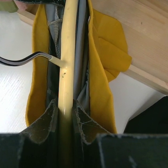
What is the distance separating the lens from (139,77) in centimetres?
48.9

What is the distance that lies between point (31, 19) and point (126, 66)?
0.928 ft

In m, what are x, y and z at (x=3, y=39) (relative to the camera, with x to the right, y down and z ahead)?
(-0.233, -0.128, 0.469)

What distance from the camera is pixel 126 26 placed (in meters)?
0.53

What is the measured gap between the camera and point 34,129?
79mm

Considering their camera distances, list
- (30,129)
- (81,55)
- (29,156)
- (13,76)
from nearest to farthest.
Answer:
(29,156)
(30,129)
(81,55)
(13,76)

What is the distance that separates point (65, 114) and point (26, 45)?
1.394 feet

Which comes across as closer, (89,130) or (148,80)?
(89,130)

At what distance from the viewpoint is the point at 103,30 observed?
0.45m

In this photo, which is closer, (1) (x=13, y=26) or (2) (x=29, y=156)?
(2) (x=29, y=156)

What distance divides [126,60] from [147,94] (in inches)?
5.03

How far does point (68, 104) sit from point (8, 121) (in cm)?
39.7

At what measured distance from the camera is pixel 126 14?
0.53 metres

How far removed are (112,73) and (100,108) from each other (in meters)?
0.34

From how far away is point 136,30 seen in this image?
529 mm

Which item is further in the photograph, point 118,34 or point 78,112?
point 118,34

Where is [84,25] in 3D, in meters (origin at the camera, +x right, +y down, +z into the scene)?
(0.000, -0.055, 0.160)

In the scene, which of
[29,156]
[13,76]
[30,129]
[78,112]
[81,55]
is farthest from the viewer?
[13,76]

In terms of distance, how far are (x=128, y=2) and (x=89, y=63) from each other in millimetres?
452

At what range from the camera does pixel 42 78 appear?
0.17 meters

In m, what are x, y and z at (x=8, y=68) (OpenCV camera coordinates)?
(-0.214, -0.045, 0.464)

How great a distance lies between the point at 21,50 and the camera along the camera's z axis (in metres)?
0.47

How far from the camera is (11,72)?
18.27 inches
